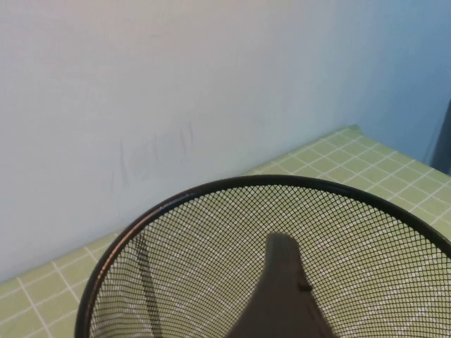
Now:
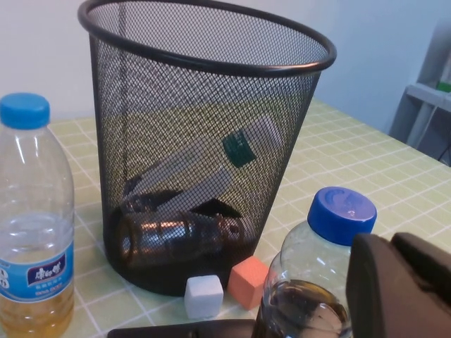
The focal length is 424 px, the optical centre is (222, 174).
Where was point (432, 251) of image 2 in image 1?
on the gripper
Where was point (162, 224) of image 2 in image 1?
out of view
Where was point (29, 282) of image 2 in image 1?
out of view
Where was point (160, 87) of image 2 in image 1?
out of view
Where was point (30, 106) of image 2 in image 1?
out of view
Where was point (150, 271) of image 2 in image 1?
out of view
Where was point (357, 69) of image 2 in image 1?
[402, 93]
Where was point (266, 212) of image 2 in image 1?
out of view
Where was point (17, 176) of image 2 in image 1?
out of view
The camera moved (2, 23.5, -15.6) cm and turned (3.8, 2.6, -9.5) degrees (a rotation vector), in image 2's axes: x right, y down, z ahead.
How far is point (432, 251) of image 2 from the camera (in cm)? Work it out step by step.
Same point in image 1: it moves with the camera, so can't triangulate
Depth: about 9.6 cm
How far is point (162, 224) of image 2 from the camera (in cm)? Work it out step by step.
Same point in image 1: out of view, so can't triangulate
Depth: about 40.5 cm
